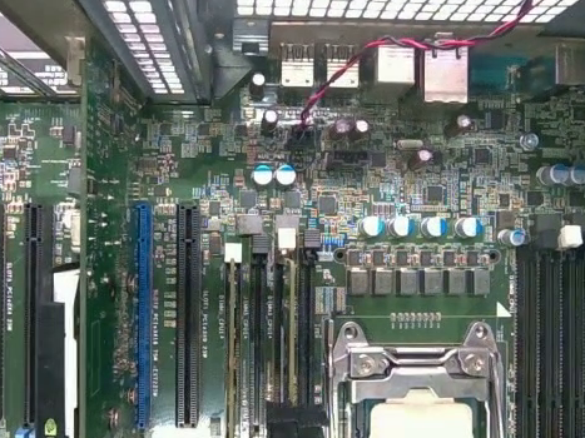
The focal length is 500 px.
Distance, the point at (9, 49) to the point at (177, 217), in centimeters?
~8.4 cm.
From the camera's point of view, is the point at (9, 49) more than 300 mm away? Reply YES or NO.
NO.
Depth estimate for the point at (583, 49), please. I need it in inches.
~7.9 in.
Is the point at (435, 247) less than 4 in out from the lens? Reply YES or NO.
NO.
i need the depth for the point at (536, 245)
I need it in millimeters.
~203 mm.
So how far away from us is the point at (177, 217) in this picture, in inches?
~8.0 in.
